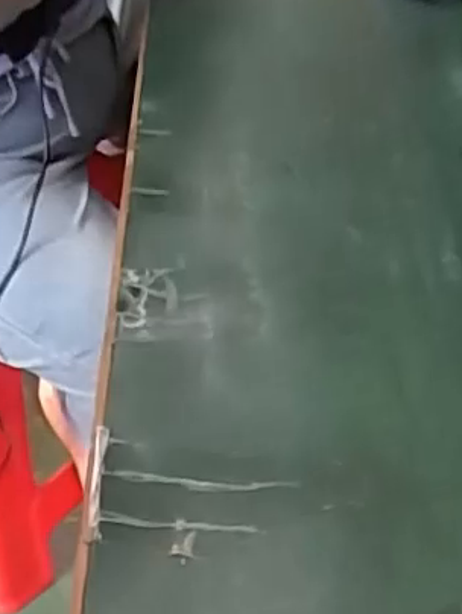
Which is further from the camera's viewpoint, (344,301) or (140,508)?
(344,301)

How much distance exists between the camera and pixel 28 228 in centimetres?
64.7

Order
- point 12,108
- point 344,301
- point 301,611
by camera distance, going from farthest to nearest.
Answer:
point 12,108
point 344,301
point 301,611

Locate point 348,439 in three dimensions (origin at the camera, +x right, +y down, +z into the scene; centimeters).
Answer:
(4.5, 5.1, 32.5)

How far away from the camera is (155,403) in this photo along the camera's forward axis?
0.328 metres

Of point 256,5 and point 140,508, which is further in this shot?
point 256,5

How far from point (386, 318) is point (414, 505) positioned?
100mm

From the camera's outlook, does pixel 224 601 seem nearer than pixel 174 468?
Yes

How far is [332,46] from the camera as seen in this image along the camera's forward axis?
72.9 cm

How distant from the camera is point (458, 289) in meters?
0.406

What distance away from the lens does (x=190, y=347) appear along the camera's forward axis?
0.355 meters

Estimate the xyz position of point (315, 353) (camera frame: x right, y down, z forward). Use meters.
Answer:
(0.036, 0.020, 0.360)

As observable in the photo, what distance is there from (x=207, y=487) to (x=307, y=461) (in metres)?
0.039

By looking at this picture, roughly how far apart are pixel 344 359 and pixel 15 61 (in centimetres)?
41.9

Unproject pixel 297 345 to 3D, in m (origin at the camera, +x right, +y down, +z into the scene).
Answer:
(0.028, 0.017, 0.362)

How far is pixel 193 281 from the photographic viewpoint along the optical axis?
15.21 inches

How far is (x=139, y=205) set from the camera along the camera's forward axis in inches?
16.90

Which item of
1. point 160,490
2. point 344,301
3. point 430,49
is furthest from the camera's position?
point 430,49

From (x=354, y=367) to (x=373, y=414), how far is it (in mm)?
27

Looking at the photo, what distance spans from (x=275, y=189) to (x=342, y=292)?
80 millimetres

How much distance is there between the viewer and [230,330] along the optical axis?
1.194 ft

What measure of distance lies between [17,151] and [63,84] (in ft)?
0.219

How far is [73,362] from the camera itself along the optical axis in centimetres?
63.1
